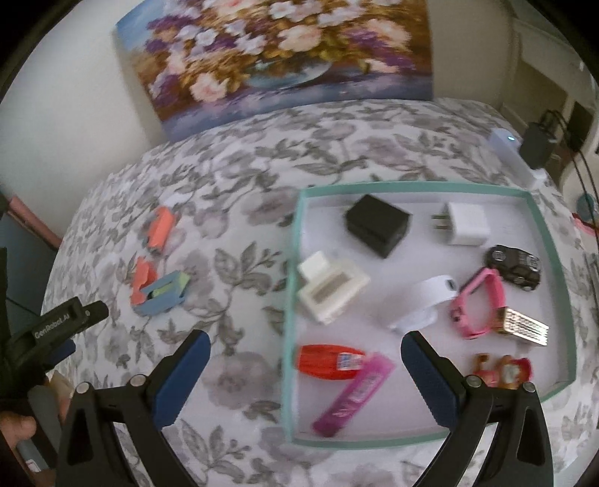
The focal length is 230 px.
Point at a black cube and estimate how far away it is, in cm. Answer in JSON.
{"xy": [378, 225], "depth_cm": 19.1}
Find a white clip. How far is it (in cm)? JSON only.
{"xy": [331, 287], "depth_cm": 17.7}
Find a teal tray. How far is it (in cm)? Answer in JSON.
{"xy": [291, 300], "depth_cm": 18.1}
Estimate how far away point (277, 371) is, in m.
0.18
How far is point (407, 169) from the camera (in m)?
0.25
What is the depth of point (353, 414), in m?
0.14
